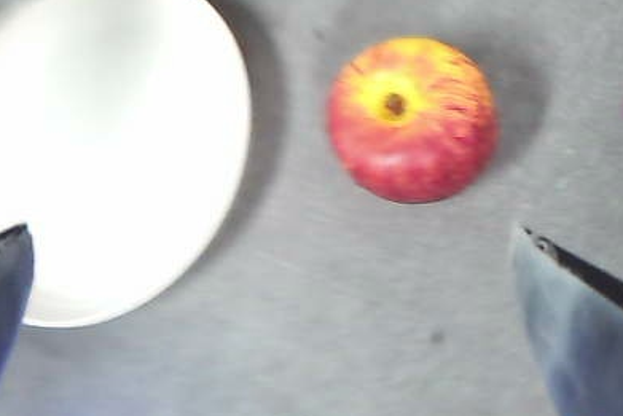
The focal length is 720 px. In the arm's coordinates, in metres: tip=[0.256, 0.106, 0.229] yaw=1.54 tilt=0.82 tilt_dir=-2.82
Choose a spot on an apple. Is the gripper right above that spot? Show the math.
Apple: pixel (410, 105)
Spot straight below the gripper: (449, 335)
Offset right in the picture ≈ 0.000 m
Offset up in the picture ≈ 0.084 m
Picture right, in the arm's axes = (cos(yaw), sin(yaw)) = (cos(1.54), sin(1.54)) = (0.031, 1.000)
Picture up, in the arm's axes = (-sin(yaw), cos(yaw)) = (-1.000, 0.031)
Move = offset right × picture right + offset up × picture up = 0.000 × (0.031, 1.000) + 0.084 × (-1.000, 0.031) = (-0.084, 0.003) m
Goal = tip + move = (0.256, 0.106) + (-0.084, 0.003) = (0.172, 0.109) m
Distance to move = √((-0.084)² + 0.003²) = 0.084 m
Lined up (within 0.02 m)? 0.084 ≥ 0.02, so no
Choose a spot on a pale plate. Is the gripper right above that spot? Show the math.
Pale plate: pixel (91, 121)
Spot straight below the gripper: (449, 335)
Offset right in the picture ≈ -0.199 m
Offset up in the picture ≈ 0.122 m
Picture right, in the arm's axes = (cos(yaw), sin(yaw)) = (cos(1.54), sin(1.54)) = (0.031, 1.000)
Picture up, in the arm's axes = (-sin(yaw), cos(yaw)) = (-1.000, 0.031)
Move = offset right × picture right + offset up × picture up = -0.199 × (0.031, 1.000) + 0.122 × (-1.000, 0.031) = (-0.128, -0.195) m
Goal = tip + move = (0.256, 0.106) + (-0.128, -0.195) = (0.128, -0.089) m
Distance to move = √((-0.128)² + (-0.195)²) = 0.233 m
Lined up (within 0.02 m)? 0.233 ≥ 0.02, so no
